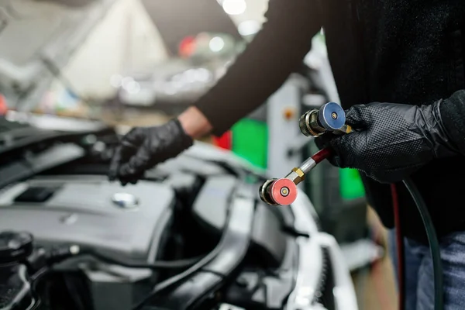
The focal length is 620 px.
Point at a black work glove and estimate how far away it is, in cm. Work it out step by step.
Pixel: (390, 139)
Endpoints: (319, 146), (446, 135)
Size in pixels = √((446 − 319)² + (146 − 135)²) = 127 px
Physical size ≈ 17.0 cm
Distance from the camera = focal length × physical size ÷ size in pixels = 620 × 17.0 ÷ 127 = 83.0 cm
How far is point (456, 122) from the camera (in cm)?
79.0
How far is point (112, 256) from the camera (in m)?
1.013
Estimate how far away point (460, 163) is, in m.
0.887
